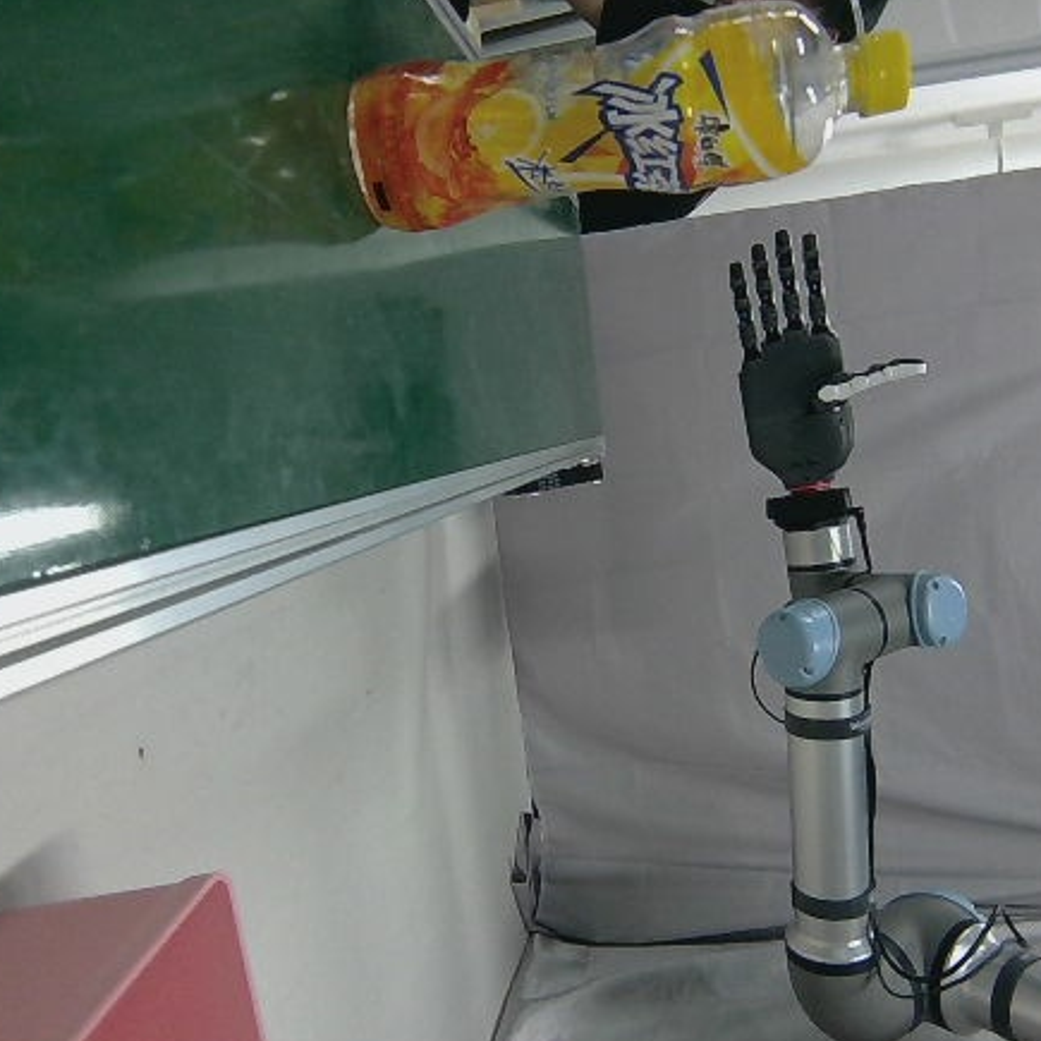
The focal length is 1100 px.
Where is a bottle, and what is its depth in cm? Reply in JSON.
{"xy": [723, 96], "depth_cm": 41.3}
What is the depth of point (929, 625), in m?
1.072
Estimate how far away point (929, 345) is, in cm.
143.5
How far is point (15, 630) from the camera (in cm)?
20.5
